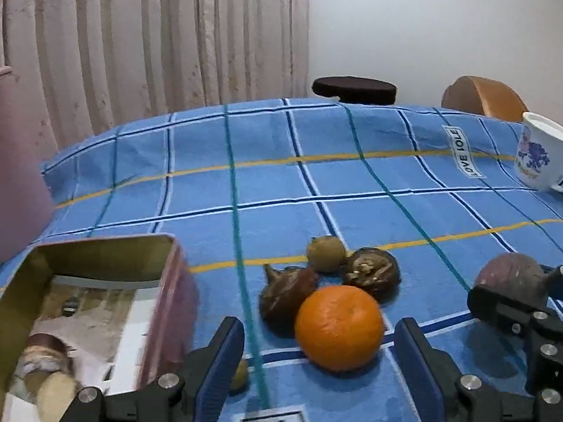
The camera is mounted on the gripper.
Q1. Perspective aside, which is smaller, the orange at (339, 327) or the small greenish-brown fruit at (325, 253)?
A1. the small greenish-brown fruit

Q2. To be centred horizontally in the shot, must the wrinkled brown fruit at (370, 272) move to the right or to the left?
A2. left

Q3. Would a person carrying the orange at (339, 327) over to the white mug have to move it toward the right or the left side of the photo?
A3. right

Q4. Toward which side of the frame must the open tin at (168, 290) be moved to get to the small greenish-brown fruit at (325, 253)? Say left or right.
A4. right

